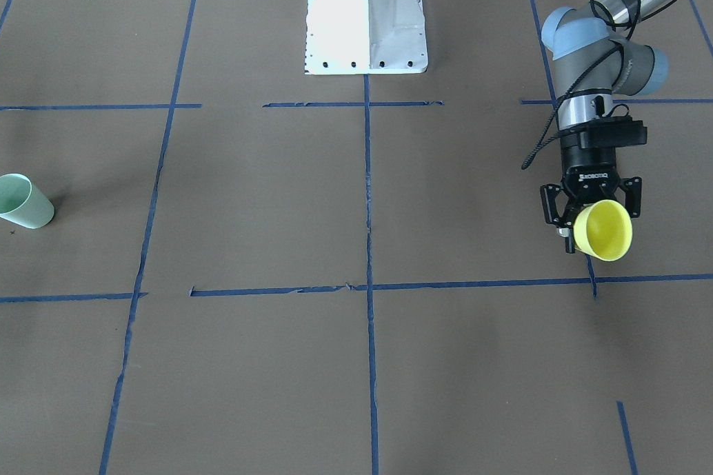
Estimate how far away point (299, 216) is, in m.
0.886
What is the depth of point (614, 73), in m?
0.678
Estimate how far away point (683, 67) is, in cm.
107.7
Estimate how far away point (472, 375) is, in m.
0.780
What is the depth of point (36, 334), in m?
0.778
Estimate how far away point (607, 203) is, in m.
0.669
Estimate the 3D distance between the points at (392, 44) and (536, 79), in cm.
32.8
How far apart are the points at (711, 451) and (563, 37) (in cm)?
67.7
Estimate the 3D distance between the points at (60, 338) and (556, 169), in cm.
93.7
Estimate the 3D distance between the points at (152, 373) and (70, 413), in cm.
12.5
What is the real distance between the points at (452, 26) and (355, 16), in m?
0.245
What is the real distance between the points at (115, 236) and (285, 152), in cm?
34.0
